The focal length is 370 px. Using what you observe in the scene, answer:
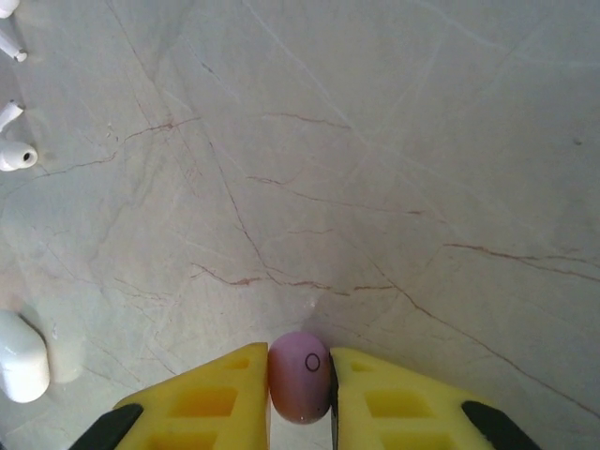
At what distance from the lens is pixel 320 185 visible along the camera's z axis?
88 mm

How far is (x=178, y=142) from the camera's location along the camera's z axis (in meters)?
0.114

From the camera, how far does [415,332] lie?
0.266 feet

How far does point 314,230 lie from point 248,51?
4.8cm

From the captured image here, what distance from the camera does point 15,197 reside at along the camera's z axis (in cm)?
20.1

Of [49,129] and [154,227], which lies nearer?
[154,227]

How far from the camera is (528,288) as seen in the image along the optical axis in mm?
67

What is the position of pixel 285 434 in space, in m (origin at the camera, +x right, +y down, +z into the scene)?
(-0.003, 0.063, 0.111)

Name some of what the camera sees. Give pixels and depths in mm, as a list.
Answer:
- lilac earbud [300, 370]: 86 mm

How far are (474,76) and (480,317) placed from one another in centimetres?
4.6

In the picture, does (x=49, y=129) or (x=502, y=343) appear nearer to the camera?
(x=502, y=343)

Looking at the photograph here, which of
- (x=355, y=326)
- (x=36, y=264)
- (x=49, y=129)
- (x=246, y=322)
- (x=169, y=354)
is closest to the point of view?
(x=355, y=326)

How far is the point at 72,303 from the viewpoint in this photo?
0.602 feet

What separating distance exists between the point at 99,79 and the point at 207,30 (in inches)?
2.30

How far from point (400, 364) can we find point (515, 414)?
0.077 feet

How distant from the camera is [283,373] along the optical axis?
0.285ft

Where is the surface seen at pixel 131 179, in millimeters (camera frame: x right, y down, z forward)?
(-59, -17, 133)

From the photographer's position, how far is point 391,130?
76mm
